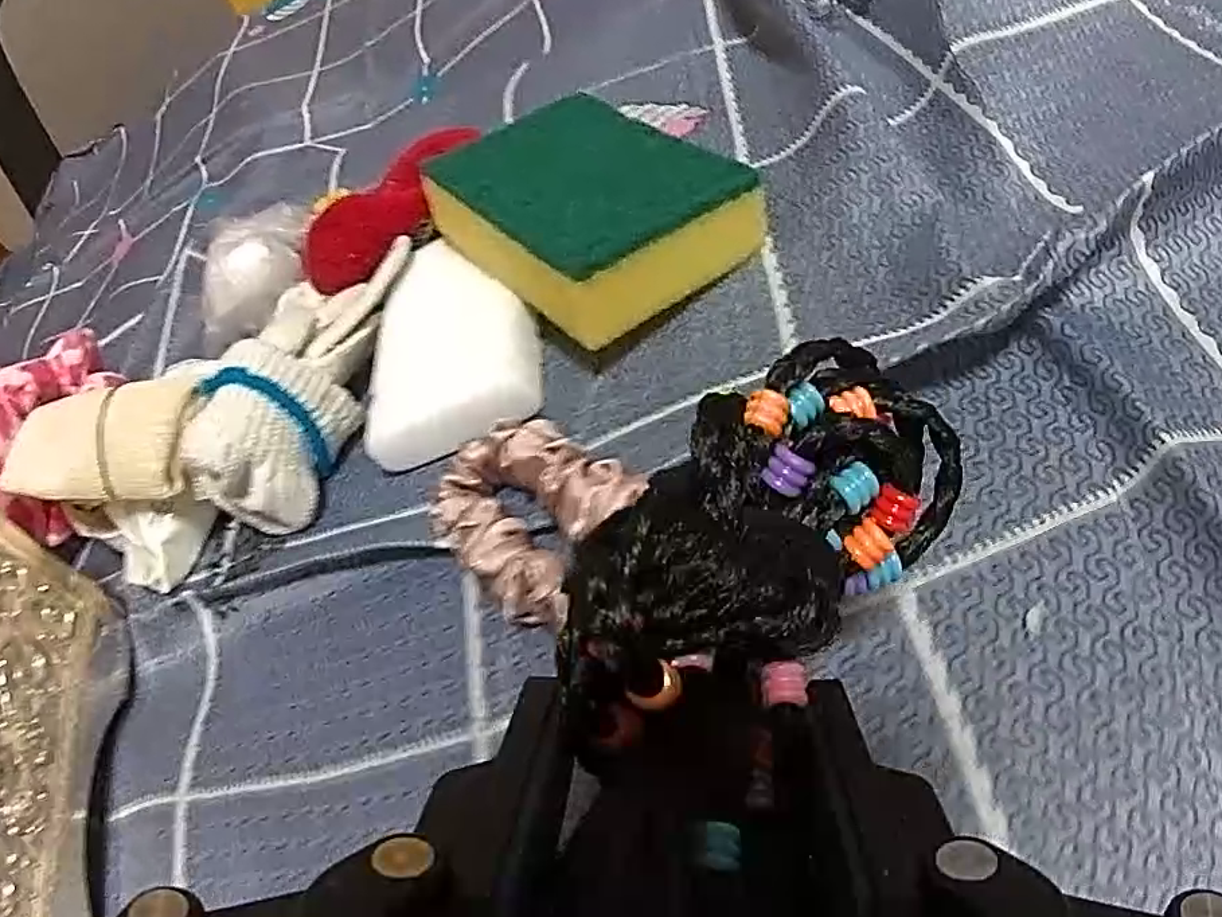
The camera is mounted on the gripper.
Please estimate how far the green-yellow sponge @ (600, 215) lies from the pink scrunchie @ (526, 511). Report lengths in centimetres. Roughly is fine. 9 centimetres.
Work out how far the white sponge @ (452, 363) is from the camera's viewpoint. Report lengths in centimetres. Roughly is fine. 25 centimetres.
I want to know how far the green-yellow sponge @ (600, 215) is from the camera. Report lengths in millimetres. 226 millimetres.
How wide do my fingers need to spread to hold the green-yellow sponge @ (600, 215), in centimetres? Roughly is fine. 8 centimetres.
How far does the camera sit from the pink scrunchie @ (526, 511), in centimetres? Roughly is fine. 22 centimetres.
